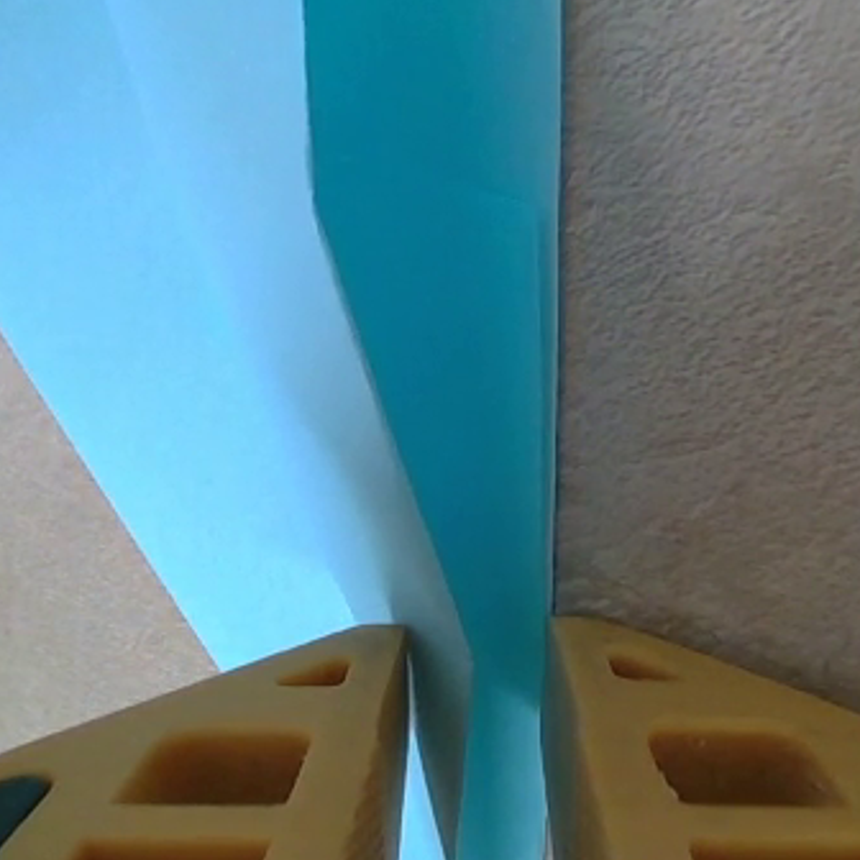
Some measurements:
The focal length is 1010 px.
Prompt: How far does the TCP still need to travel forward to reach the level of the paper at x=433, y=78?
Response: 0.006 m.

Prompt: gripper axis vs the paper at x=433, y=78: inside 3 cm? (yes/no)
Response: No.

